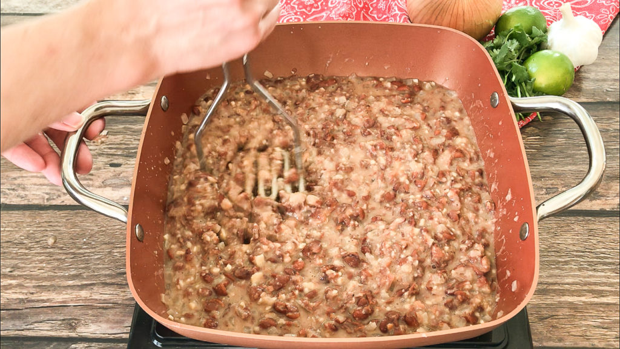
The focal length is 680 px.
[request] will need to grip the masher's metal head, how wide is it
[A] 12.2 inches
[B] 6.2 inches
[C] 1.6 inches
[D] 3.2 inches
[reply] D
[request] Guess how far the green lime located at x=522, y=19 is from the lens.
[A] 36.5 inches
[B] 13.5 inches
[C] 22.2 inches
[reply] C
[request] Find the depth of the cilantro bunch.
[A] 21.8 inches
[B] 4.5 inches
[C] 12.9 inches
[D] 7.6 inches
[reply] A
